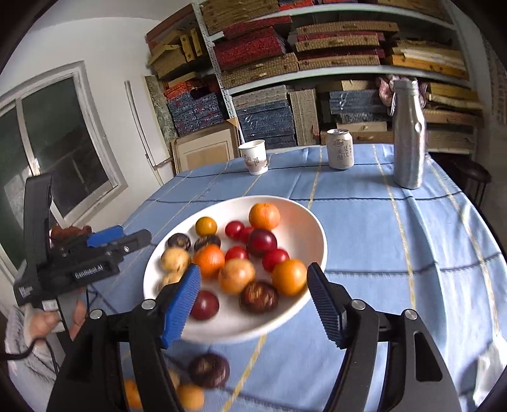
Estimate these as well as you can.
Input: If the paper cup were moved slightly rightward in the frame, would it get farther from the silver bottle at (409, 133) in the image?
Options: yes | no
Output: no
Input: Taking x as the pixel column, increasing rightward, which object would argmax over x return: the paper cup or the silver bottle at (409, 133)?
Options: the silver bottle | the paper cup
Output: the silver bottle
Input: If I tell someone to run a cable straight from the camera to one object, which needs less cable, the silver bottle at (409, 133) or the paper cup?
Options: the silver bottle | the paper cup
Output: the silver bottle
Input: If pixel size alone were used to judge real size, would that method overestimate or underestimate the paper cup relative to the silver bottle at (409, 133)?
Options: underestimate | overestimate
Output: underestimate
